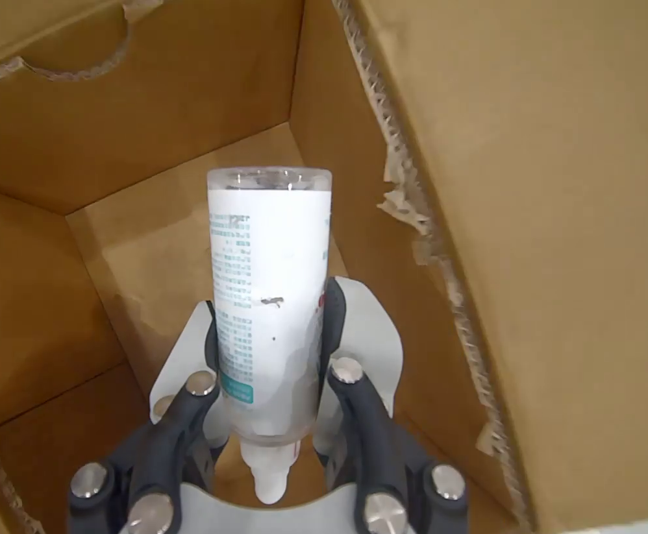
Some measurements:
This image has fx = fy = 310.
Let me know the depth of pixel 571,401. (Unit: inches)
I'd estimate 5.1 inches.
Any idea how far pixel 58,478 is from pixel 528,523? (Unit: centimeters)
24.1 centimeters
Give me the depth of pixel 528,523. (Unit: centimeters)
Its depth is about 14.1 centimeters.
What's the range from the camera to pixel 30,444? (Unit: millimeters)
Pixel 30,444 sits about 134 millimeters away.
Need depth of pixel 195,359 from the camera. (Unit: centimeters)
Roughly 8.8 centimeters.
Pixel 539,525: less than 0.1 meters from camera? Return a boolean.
false
